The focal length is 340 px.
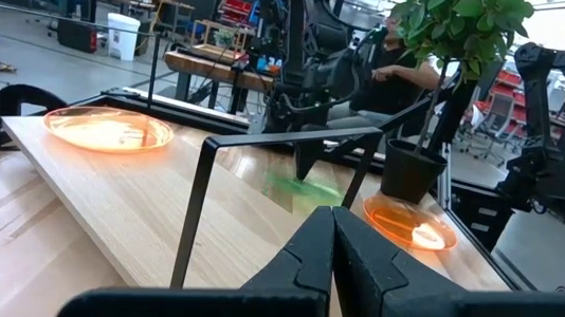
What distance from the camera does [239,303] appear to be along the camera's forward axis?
0.03 meters

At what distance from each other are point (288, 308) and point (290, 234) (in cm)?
35.5

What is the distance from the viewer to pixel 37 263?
0.32 m

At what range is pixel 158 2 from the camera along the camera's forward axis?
169.40 inches

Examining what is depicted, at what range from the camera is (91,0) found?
4456 millimetres

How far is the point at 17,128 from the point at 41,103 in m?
0.16

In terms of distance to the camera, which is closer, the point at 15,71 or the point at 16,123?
the point at 16,123

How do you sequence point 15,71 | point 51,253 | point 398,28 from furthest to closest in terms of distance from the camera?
point 15,71
point 398,28
point 51,253

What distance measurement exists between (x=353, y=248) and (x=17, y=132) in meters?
0.51

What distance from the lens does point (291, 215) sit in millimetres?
420

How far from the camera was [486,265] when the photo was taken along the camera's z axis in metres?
0.50

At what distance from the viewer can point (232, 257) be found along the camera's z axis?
0.32 m

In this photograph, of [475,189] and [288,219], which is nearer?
[288,219]

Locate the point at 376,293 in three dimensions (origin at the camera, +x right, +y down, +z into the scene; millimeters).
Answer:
(17, 25, 61)

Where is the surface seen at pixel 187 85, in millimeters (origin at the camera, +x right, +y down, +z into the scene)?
(-494, -385, 1832)

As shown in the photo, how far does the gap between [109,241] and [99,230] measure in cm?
1.8

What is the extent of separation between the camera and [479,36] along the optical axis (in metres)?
0.50

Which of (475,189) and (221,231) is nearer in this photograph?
(221,231)

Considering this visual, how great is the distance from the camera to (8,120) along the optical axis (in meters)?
0.47

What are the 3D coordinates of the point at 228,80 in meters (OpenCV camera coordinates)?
(-0.272, -0.391, 1.749)

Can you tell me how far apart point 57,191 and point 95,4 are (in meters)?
5.03

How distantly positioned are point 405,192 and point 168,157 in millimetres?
439

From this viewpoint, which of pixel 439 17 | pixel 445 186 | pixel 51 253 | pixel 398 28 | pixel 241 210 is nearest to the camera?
pixel 51 253
